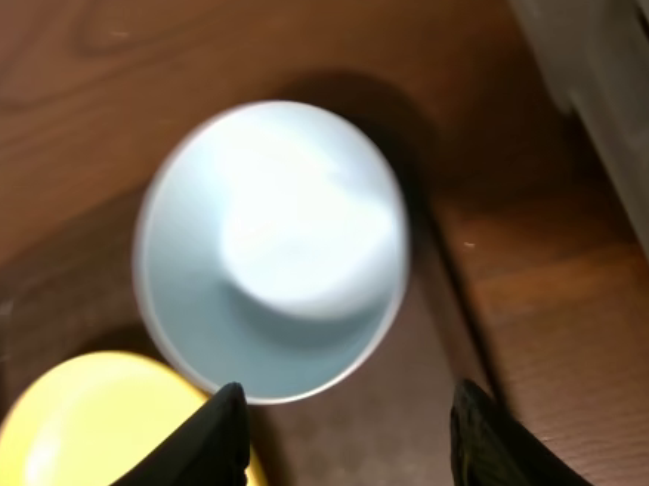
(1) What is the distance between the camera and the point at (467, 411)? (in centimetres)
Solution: 8.1 centimetres.
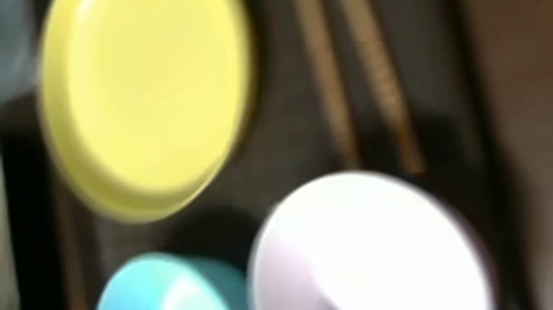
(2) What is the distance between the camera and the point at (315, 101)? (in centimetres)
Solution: 36.2 centimetres.
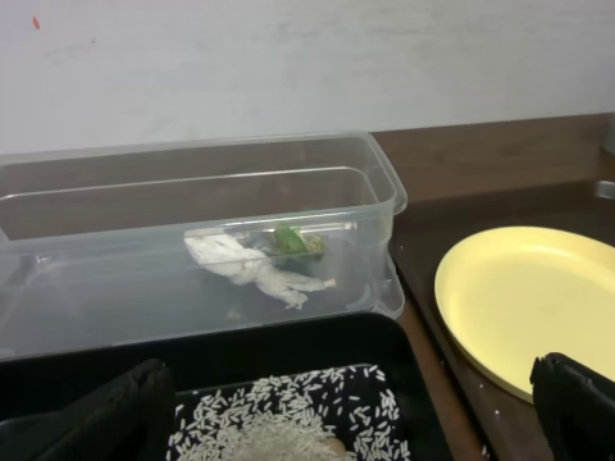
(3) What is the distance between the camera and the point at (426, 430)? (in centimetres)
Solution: 21.7 centimetres.
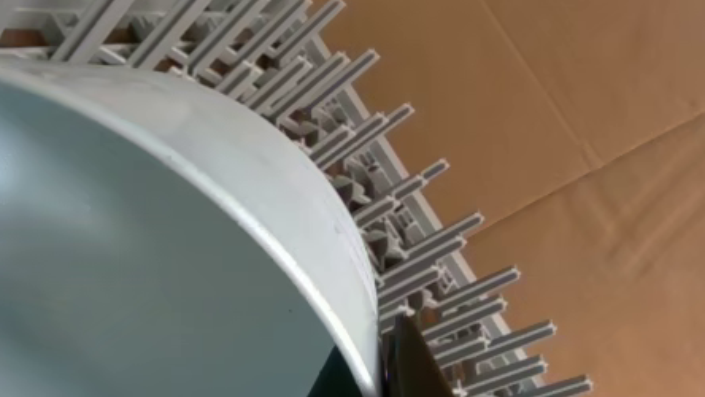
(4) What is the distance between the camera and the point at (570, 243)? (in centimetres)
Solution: 49.3 centimetres.
